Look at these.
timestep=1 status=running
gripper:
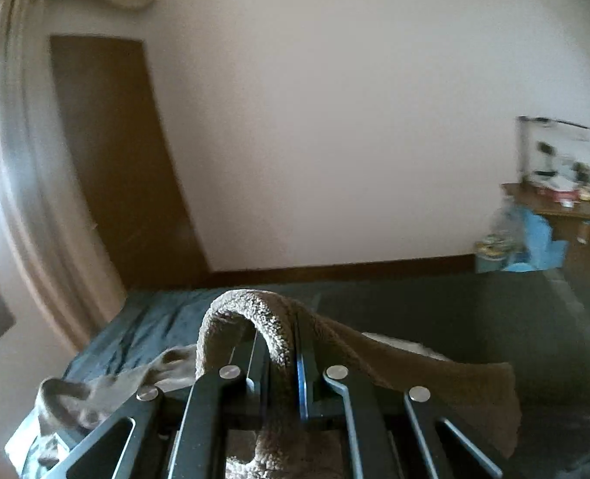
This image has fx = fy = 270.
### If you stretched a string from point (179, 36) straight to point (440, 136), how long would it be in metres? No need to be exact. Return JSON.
{"answer_m": 1.8}

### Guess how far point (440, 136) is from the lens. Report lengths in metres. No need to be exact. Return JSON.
{"answer_m": 1.4}

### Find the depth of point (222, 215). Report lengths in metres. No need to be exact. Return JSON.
{"answer_m": 1.9}

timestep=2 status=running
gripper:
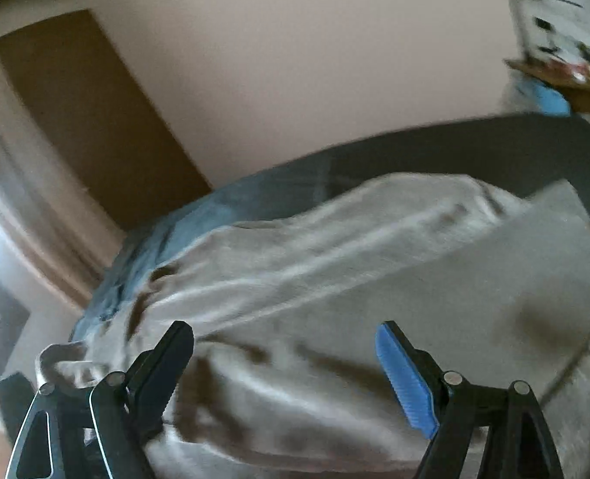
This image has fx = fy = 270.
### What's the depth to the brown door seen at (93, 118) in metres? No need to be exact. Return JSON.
{"answer_m": 1.0}

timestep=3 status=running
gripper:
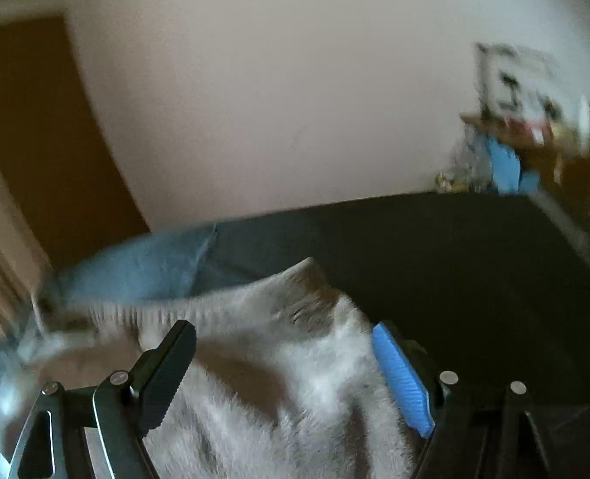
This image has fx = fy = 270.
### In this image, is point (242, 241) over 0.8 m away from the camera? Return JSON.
{"answer": false}

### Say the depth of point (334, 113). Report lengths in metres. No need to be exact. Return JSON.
{"answer_m": 1.4}

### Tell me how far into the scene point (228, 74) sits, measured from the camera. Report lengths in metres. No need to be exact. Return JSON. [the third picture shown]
{"answer_m": 1.2}

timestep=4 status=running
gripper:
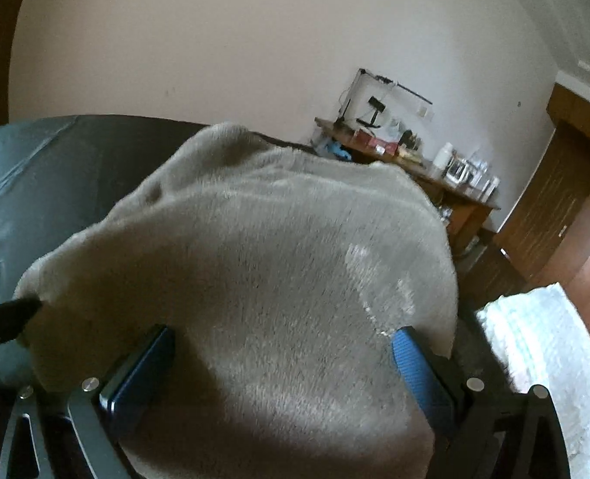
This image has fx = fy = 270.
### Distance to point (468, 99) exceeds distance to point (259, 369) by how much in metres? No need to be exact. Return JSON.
{"answer_m": 1.8}

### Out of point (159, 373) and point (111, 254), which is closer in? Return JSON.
{"answer": "point (159, 373)"}

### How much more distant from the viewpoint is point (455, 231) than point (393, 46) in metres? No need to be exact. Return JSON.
{"answer_m": 0.8}

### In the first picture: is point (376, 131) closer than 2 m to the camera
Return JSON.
{"answer": true}

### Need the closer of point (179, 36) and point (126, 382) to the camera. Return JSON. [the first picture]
{"answer": "point (126, 382)"}

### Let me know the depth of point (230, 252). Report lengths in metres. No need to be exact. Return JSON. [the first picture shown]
{"answer_m": 2.0}

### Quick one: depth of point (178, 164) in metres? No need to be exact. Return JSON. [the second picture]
{"answer_m": 1.6}

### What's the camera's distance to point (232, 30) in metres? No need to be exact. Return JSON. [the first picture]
{"answer_m": 1.3}

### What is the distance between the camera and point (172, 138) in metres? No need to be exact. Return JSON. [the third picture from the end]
{"answer_m": 1.6}

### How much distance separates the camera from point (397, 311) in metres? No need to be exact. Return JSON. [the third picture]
{"answer_m": 0.2}

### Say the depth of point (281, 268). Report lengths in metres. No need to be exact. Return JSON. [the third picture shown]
{"answer_m": 0.3}

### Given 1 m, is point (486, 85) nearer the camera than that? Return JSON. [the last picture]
{"answer": false}

